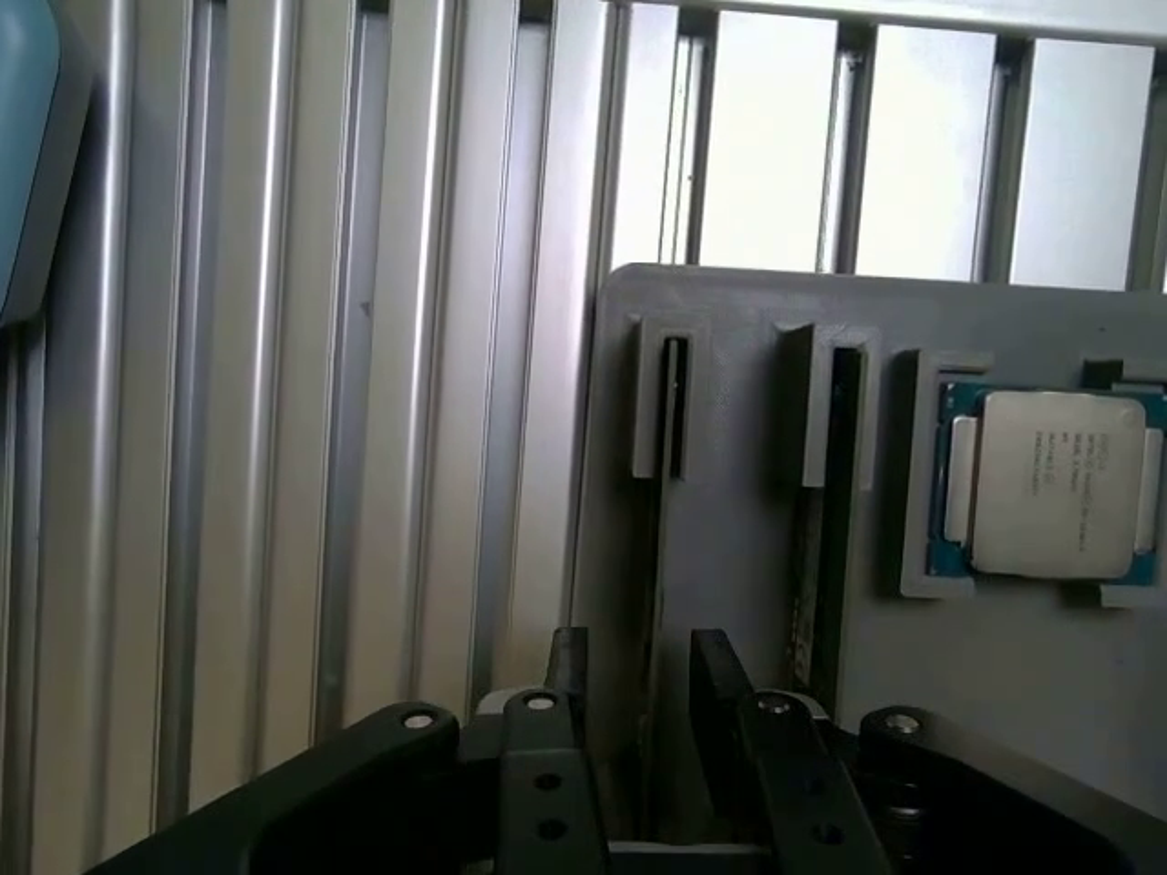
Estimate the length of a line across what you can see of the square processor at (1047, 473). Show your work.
Physical span ≈ 4.2 cm
Edges: (1042, 579), (1052, 393)
Apparent span = √((1052 − 1042)² + (579 − 393)²) = 186 px
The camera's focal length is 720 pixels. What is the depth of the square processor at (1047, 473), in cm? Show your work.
Depth = focal length × physical span ÷ apparent span = 720 × 4.2 ÷ 186 = 16.3 cm
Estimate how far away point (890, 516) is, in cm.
17.3
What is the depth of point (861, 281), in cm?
17.4
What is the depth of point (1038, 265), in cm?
17.9
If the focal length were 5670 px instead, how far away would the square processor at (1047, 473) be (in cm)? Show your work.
Depth = focal length × physical span ÷ apparent span = 5670 × 4.2 ÷ 186 = 128.0 cm
